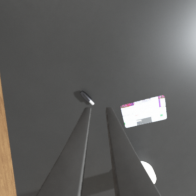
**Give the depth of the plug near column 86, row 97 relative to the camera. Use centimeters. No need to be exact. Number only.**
24

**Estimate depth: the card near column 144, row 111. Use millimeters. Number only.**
258

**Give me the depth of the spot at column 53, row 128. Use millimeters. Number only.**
279

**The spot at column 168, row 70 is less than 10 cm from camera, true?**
No.

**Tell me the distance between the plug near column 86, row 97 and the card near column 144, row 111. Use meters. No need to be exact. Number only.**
0.12

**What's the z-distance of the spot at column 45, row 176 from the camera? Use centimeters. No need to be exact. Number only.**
34

